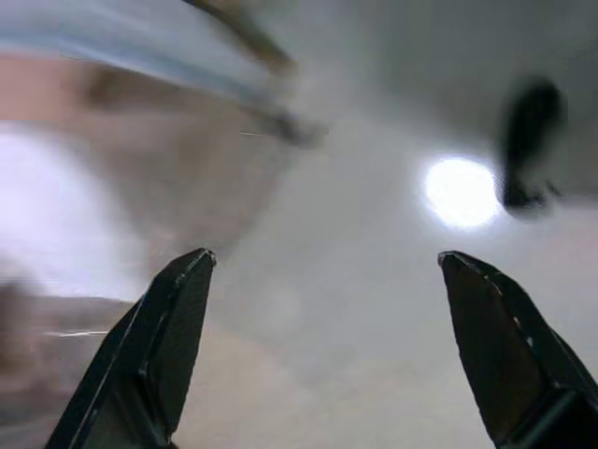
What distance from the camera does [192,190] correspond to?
784mm

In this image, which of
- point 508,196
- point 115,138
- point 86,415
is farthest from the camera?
point 115,138

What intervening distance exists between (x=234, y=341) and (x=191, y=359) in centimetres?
75.5

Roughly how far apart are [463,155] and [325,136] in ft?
0.678

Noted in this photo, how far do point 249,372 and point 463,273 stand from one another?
79.9cm

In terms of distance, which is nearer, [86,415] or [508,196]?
[86,415]

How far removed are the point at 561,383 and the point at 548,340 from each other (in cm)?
1.0

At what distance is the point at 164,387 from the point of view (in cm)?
7.4

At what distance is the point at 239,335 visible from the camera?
0.794 m

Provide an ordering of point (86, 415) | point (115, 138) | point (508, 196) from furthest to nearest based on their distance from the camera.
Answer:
point (115, 138), point (508, 196), point (86, 415)

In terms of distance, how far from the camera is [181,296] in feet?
0.270

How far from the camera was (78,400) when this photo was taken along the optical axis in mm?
62

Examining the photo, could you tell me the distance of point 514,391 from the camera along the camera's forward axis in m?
0.073

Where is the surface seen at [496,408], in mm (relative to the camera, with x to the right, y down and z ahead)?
(41, 39, 78)

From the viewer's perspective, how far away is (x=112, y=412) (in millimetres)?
63

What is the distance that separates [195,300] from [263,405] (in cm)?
84.4

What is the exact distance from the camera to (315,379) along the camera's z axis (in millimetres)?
781

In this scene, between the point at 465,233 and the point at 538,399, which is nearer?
the point at 538,399

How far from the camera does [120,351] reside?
69 mm

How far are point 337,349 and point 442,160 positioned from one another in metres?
0.412

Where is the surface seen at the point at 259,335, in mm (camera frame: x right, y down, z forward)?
(-89, 233, 782)

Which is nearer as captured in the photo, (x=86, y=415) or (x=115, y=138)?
(x=86, y=415)

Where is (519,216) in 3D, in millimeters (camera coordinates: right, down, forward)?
(313, -8, 545)
